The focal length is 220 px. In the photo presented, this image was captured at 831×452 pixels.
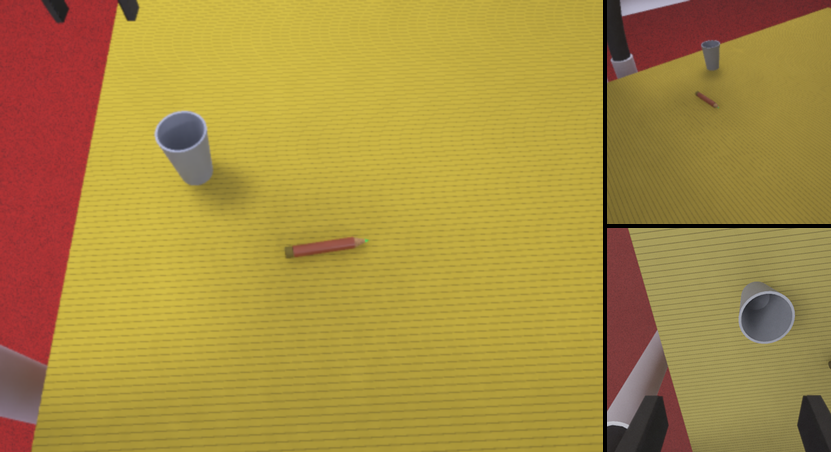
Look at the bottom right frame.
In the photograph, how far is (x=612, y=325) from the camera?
1.285 m

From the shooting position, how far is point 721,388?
436 mm

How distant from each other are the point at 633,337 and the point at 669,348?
39.79 inches

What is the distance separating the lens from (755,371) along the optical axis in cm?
41.7

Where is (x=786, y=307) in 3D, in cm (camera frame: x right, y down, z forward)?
(8.6, -4.1, 27.9)

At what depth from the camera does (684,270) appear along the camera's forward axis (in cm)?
33.4

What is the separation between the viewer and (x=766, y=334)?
29.4 centimetres

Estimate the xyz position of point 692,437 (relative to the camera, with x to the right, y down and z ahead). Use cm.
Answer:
(-6.0, 22.0, 50.1)

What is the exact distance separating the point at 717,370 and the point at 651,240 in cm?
23.9

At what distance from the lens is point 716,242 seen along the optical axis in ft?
1.036

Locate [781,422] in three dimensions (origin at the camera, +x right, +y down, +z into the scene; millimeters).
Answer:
(136, 182, 479)

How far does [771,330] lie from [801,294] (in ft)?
0.320

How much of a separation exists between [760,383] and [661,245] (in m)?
0.295

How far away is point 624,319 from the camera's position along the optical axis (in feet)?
4.158

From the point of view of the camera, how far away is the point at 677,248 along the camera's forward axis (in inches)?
12.60

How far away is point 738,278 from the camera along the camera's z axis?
13.32 inches
